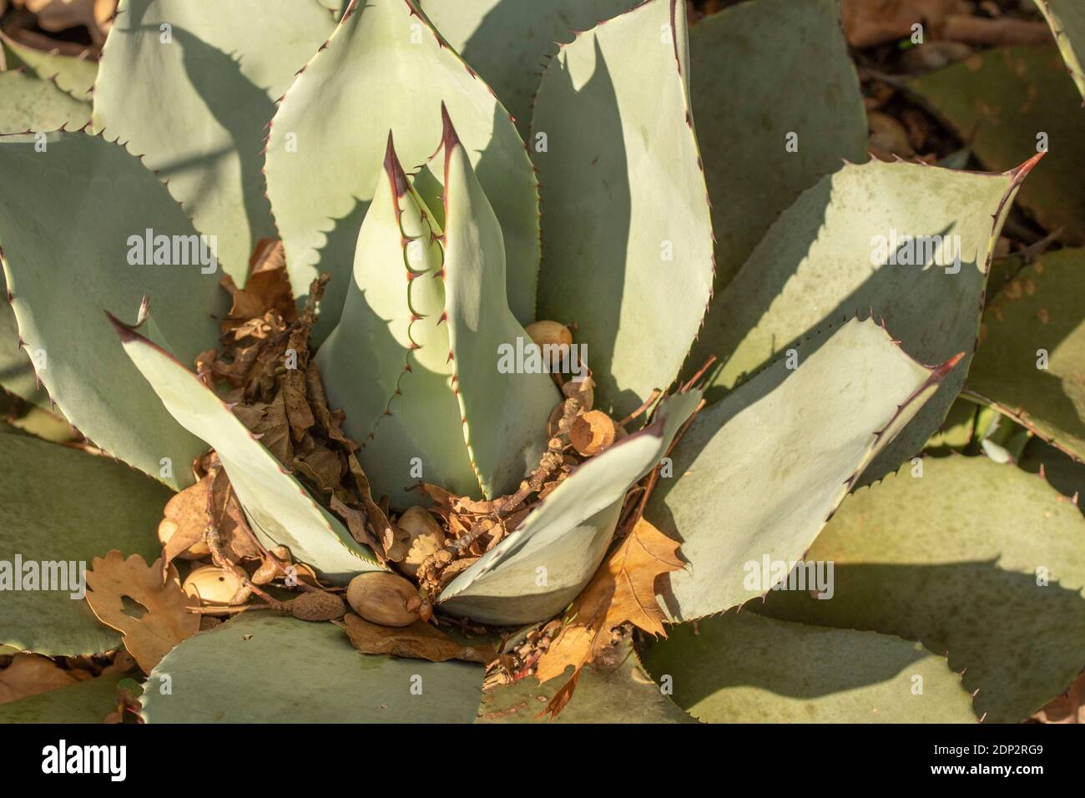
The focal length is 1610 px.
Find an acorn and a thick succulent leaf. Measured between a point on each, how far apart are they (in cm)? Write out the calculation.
Acorn: at (383, 598), depth ≈ 58.3 cm
Thick succulent leaf: at (487, 333), depth ≈ 55.8 cm
Difference in the image plane ≈ 10.3 cm
Depth difference = 58.3 - 55.8 = 2.5 cm
Straight-line distance = sqrt(difference in the image plane^2 + depth difference^2) = sqrt(10.3^2 + 2.5^2) = 10.6 cm
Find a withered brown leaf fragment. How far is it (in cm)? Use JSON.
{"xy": [613, 603], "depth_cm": 61.6}
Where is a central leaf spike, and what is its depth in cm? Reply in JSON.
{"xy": [434, 341], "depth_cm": 55.9}
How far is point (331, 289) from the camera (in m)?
0.64
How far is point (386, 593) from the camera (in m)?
0.58
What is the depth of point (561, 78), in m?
0.62
